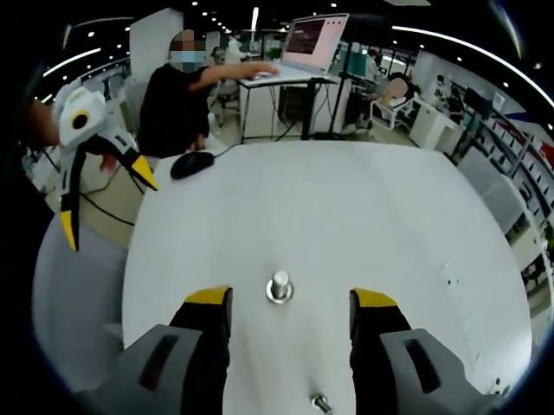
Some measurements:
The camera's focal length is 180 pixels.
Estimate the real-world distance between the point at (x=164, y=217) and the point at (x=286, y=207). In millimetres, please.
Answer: 233 millimetres
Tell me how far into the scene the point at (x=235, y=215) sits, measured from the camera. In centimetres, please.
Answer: 30.8 centimetres
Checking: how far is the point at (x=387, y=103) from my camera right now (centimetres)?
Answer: 146.9 centimetres
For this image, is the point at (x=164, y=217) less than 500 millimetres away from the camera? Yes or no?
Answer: yes
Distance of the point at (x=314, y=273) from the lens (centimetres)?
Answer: 25.0 centimetres
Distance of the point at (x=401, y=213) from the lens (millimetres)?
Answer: 338 millimetres
